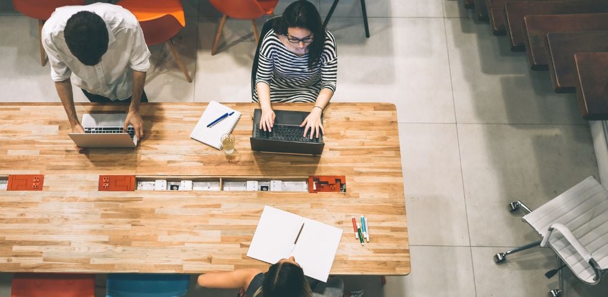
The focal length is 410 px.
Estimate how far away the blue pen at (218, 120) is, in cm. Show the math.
Edges: (206, 127), (234, 111)
Physical size across the line of sight ≈ 19.3 cm
Apparent size = sqrt((234 - 206)^2 + (127 - 111)^2) = 32 px
Distance = focal length * physical size / apparent size = 410 * 19.3 / 32 = 247.3 cm
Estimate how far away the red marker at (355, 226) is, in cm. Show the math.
Edges: (353, 217), (357, 239)
Physical size across the line of sight ≈ 12.5 cm
Apparent size = sqrt((357 - 353)^2 + (239 - 217)^2) = 22 px
Distance = focal length * physical size / apparent size = 410 * 12.5 / 22 = 233.0 cm
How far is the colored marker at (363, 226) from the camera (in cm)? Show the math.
Edges: (362, 215), (366, 240)
Physical size across the line of sight ≈ 14.0 cm
Apparent size = sqrt((366 - 362)^2 + (240 - 215)^2) = 25 px
Distance = focal length * physical size / apparent size = 410 * 14.0 / 25 = 229.6 cm
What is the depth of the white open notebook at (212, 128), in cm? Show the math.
Edges: (227, 106), (205, 144)
Physical size across the line of sight ≈ 26.6 cm
Apparent size = sqrt((227 - 205)^2 + (144 - 106)^2) = 44 px
Distance = focal length * physical size / apparent size = 410 * 26.6 / 44 = 247.9 cm
